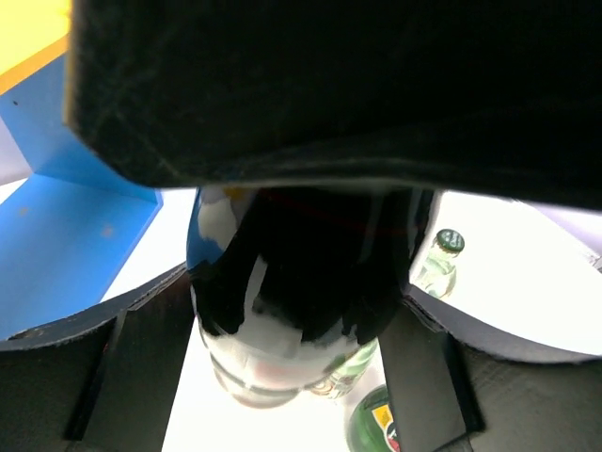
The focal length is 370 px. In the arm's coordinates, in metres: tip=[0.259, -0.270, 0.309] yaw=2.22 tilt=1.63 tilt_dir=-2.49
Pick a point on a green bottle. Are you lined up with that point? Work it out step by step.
Green bottle: at (371, 428)
Spot straight below the gripper: (256, 445)
Offset right in the image ≈ 0.092 m
Offset up in the image ≈ -0.003 m
Image right, in the arm's axes = (cos(yaw), sin(yaw)) = (cos(2.22), sin(2.22)) = (-0.605, 0.797)
Image up, in the arm's axes = (-sin(yaw), cos(yaw)) = (-0.797, -0.605)
Move = offset right · image right + offset up · image up = 0.092 · (-0.605, 0.797) + (-0.003) · (-0.797, -0.605) = (-0.053, 0.075) m
Target = tip + move = (0.259, -0.270) + (-0.053, 0.075) = (0.206, -0.195) m
Distance to move = √((-0.053)² + 0.075²) = 0.092 m
Lined up (within 0.02 m)? 0.092 ≥ 0.02, so no
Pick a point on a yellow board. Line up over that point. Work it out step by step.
Yellow board: at (34, 25)
Spot straight below the gripper: (256, 445)
Offset right in the image ≈ -0.215 m
Offset up in the image ≈ 0.235 m
Image right, in the arm's axes = (cos(yaw), sin(yaw)) = (cos(2.22), sin(2.22)) = (-0.605, 0.797)
Image up, in the arm's axes = (-sin(yaw), cos(yaw)) = (-0.797, -0.605)
Move = offset right · image right + offset up · image up = -0.215 · (-0.605, 0.797) + 0.235 · (-0.797, -0.605) = (-0.057, -0.314) m
Target = tip + move = (0.259, -0.270) + (-0.057, -0.314) = (0.202, -0.584) m
Distance to move = √((-0.057)² + (-0.314)²) = 0.319 m
Lined up before the move (within 0.02 m)? 0.319 ≥ 0.02, so no
